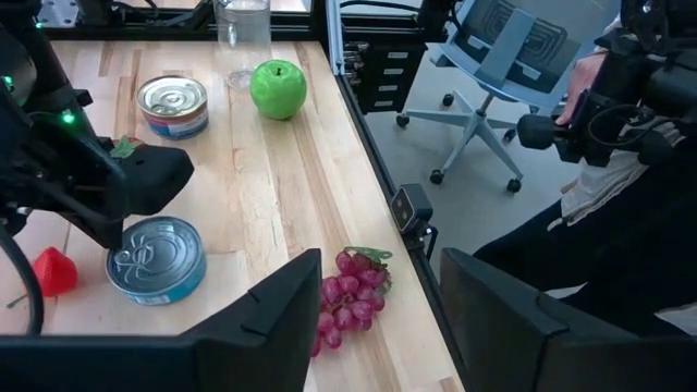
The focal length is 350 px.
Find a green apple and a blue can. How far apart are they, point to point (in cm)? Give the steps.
Green apple: at (279, 85), depth ~ 47.9 cm
Blue can: at (156, 267), depth ~ 33.3 cm
Difference across the image ~ 23.7 cm
Depth difference = 47.9 - 33.3 = 14.6 cm
Total distance = sqrt(difference across the image**2 + depth difference**2) = sqrt(23.7**2 + 14.6**2) = 27.8 cm
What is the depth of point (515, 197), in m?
1.735
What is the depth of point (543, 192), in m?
1.791
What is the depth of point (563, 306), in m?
0.069
